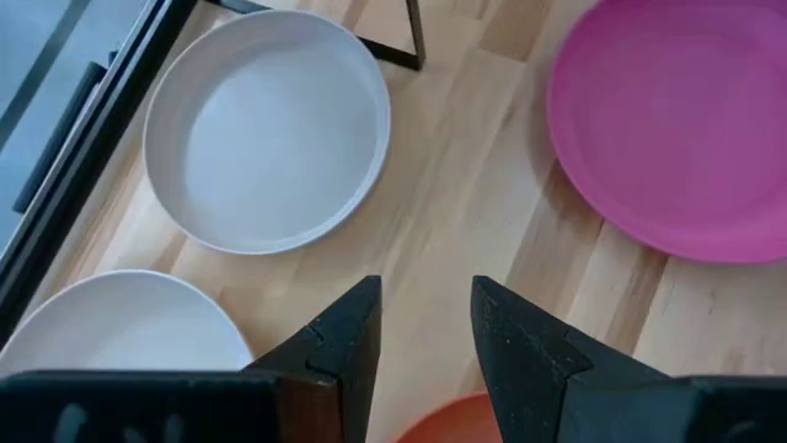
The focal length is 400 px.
in this photo, which way does the magenta plate @ (668, 112) have to slide to end up at the off-white plate @ (268, 121): right or left? Answer in JSON.
Answer:
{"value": "left"}
To avoid the off-white plate @ (268, 121), does the gripper need to move down or up in the image? Answer in JSON.
Answer:
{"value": "down"}
